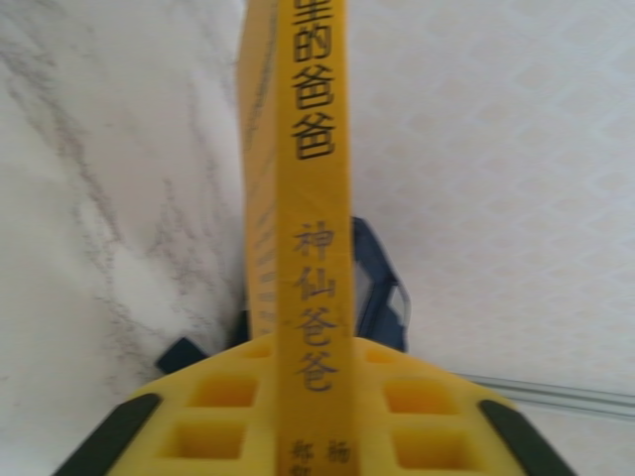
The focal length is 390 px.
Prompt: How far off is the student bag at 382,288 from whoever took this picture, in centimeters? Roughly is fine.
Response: 46

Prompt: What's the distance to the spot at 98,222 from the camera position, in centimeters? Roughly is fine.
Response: 22

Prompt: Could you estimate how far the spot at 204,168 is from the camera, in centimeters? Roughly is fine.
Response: 29

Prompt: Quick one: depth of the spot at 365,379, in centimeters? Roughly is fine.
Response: 7

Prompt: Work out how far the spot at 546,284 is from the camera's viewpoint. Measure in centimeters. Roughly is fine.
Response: 52

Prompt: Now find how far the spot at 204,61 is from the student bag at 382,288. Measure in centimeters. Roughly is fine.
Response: 31

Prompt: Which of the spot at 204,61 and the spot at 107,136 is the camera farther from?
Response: spot at 204,61

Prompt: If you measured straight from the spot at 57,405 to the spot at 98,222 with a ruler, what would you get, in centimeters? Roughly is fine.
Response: 10

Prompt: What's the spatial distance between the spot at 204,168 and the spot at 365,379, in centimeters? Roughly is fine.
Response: 25

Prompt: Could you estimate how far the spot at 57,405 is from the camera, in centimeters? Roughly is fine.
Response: 19

